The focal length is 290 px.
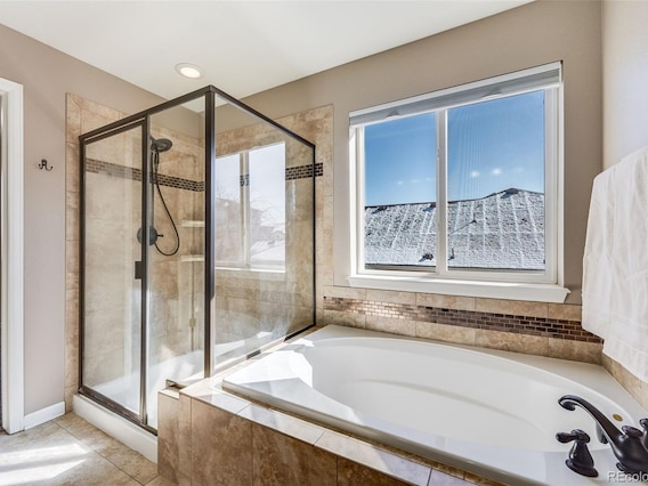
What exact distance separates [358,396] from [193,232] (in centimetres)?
138

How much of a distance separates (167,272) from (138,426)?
898 millimetres

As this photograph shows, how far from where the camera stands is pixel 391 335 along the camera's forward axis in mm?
1970

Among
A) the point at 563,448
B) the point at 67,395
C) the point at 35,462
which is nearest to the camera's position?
the point at 563,448

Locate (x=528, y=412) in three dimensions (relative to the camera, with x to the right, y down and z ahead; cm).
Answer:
(95, 79, 140)

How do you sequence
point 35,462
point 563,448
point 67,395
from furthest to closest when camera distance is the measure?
point 67,395, point 35,462, point 563,448

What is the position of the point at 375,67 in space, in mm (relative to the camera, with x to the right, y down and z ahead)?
(357, -1221, 2063)

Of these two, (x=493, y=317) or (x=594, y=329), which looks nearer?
(x=594, y=329)

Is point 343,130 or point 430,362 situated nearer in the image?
point 430,362

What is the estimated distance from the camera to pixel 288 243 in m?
2.16

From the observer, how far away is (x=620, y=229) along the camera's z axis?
1.10 meters

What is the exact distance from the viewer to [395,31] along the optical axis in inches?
72.6

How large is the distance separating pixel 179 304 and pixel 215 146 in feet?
3.48

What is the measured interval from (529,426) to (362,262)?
127 cm

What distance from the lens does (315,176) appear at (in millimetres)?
2262

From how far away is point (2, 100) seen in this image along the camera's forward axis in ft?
5.63

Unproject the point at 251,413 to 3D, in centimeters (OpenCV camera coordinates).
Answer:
(-28, 66, 114)

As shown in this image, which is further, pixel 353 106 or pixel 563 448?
pixel 353 106

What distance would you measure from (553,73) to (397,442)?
1.94m

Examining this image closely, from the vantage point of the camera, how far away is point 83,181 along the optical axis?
2.03 metres

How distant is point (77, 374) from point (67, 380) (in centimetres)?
6

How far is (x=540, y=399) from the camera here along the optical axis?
1.39 meters

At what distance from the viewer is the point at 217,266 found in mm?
1585
